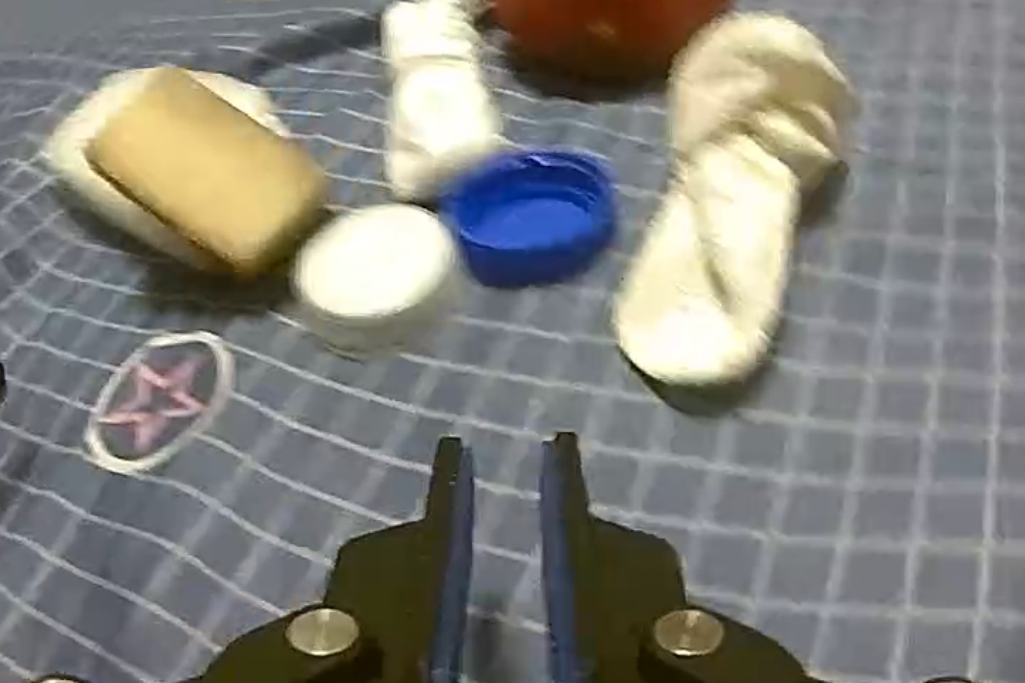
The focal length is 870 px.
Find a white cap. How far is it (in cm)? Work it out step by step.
Location: (373, 268)
Opposite edges: (303, 311), (451, 237)
Size in pixels = sqrt((451 - 303)**2 + (311 - 237)**2) = 165 px
Physical size ~ 3.8 cm
Distance from the camera = focal length * physical size / size in pixels = 870 * 3.8 / 165 = 20.0 cm
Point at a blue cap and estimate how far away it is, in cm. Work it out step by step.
Location: (529, 218)
Opposite edges: (440, 218), (615, 218)
Size in pixels = 615 - 440 = 175 px
Physical size ~ 4.2 cm
Distance from the camera = focal length * physical size / size in pixels = 870 * 4.2 / 175 = 20.9 cm
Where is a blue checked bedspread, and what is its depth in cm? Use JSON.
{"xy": [1004, 410], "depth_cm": 15.6}
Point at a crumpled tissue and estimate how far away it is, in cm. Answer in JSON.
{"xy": [444, 91], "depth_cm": 23.3}
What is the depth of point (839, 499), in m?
0.150
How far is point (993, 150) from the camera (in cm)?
20.6
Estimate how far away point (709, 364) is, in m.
0.167
